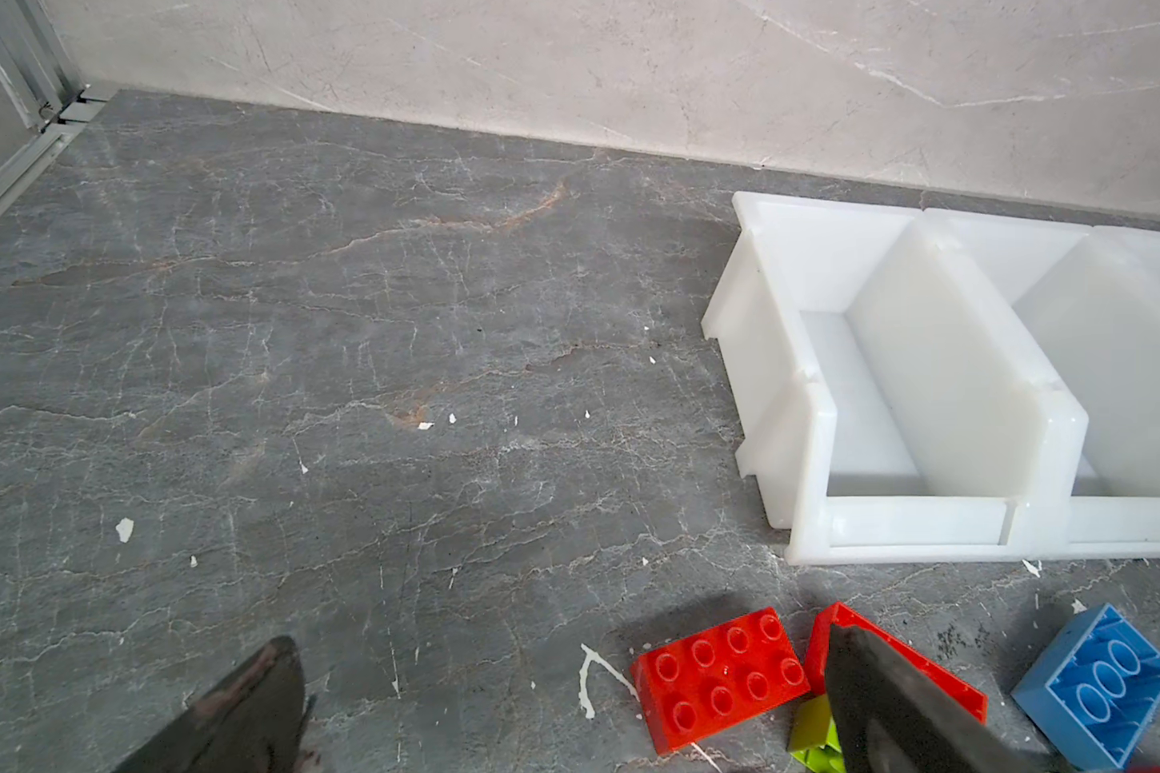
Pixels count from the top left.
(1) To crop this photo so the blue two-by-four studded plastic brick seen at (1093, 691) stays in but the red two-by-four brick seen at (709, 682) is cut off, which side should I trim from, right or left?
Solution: Left.
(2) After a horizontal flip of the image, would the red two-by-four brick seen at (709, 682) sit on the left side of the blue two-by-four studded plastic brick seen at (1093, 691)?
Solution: No.
